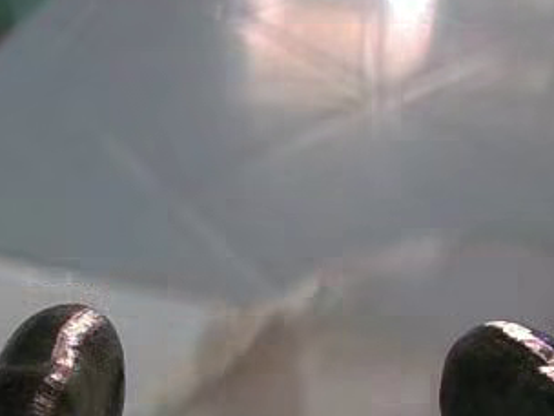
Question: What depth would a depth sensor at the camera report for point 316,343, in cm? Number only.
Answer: 18.4

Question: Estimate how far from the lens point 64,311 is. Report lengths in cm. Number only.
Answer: 9.8

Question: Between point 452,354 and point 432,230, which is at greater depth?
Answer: point 432,230

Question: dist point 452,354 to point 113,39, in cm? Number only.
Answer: 28.8

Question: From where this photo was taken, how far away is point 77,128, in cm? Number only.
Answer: 27.7

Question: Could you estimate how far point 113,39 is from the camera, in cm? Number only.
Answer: 35.3

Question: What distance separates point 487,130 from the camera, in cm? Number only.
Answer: 30.7

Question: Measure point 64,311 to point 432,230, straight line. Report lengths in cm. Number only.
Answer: 16.4

